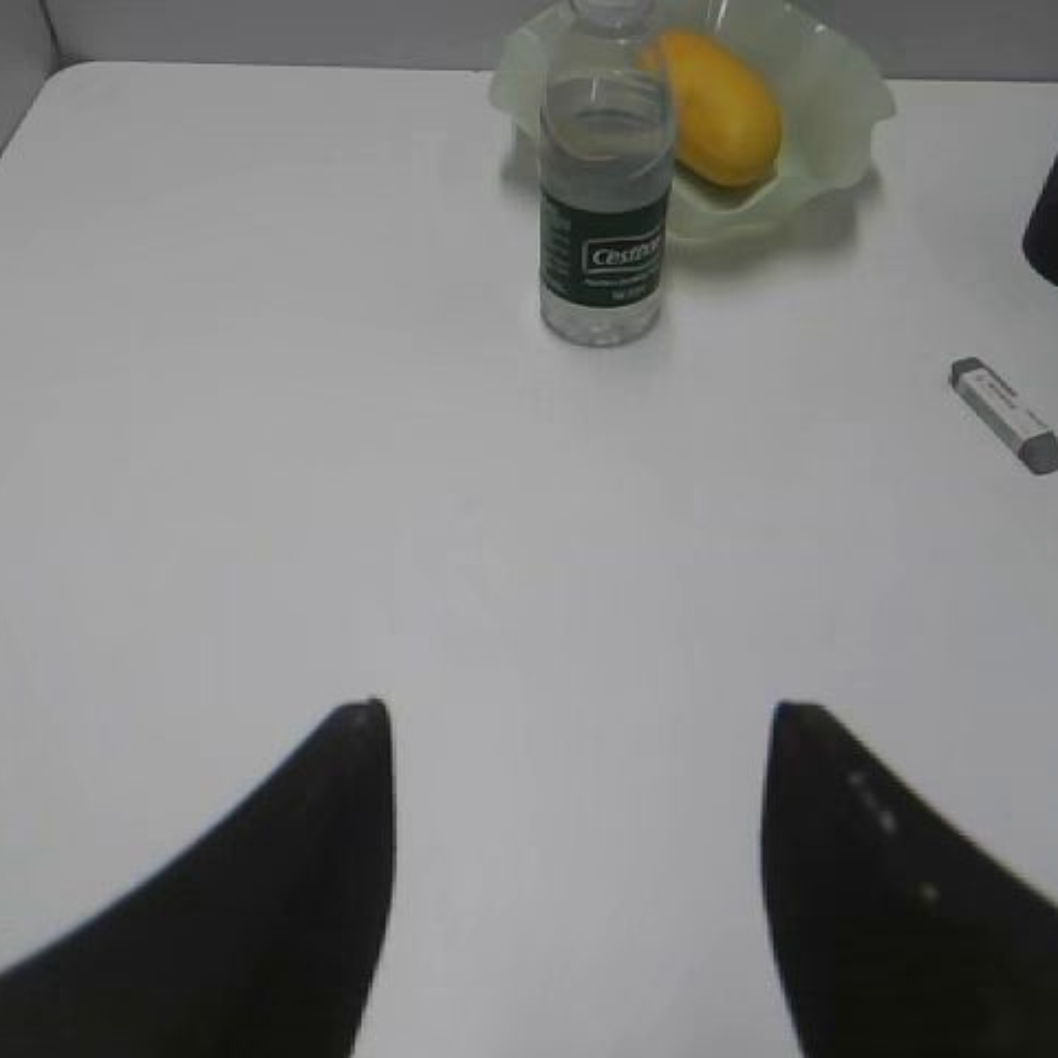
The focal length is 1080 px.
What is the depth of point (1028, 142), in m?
0.648
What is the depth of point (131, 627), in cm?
40.6
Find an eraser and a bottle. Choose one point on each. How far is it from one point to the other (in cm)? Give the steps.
Eraser: pixel (1030, 439), depth ≈ 47.0 cm
Bottle: pixel (609, 111), depth ≈ 44.0 cm
Gap in the image plane ≈ 22.5 cm
Depth gap = 47.0 - 44.0 = 3.0 cm
Total distance = √(gap in the image plane² + depth gap²) = √(22.5² + 3.0²) = 22.7 cm
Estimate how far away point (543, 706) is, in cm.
38.9
